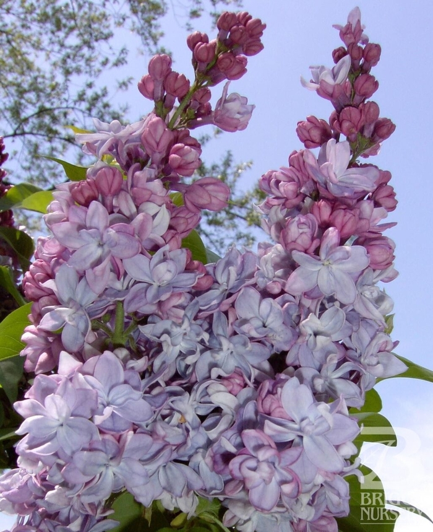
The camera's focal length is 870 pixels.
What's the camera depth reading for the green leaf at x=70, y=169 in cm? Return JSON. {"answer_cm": 31.1}
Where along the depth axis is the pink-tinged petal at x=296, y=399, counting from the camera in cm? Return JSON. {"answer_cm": 21.8}
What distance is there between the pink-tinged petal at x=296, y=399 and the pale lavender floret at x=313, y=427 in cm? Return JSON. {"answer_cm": 0.8}
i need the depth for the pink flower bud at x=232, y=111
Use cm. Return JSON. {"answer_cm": 25.1}
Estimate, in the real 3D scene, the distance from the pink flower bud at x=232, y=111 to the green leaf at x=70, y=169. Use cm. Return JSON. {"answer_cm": 8.3}
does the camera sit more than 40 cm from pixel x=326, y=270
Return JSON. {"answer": false}
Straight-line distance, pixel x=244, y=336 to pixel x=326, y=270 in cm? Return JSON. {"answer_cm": 2.8}
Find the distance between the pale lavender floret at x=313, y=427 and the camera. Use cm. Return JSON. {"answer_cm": 21.8}
